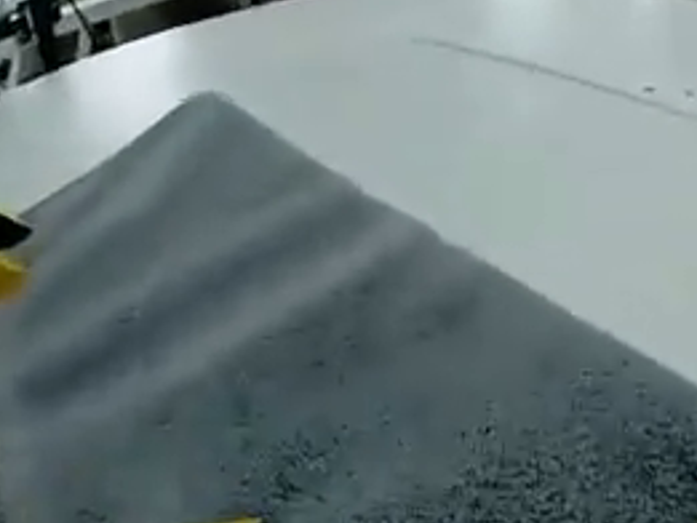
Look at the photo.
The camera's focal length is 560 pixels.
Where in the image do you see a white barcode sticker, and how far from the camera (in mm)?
I can't tell, because I don't see any white barcode sticker.
Point to the towel.
(364, 390)
